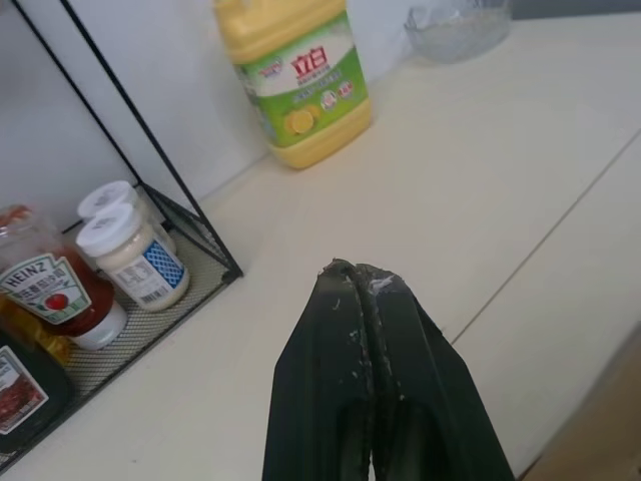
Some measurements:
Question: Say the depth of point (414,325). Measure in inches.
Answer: 2.7 in

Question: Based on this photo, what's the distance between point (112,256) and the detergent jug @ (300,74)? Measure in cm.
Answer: 28.0 cm

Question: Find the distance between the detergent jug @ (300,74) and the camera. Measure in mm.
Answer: 449 mm

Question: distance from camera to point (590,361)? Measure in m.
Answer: 0.230 m

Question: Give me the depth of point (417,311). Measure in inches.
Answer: 2.9 in

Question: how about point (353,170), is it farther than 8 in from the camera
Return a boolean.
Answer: True

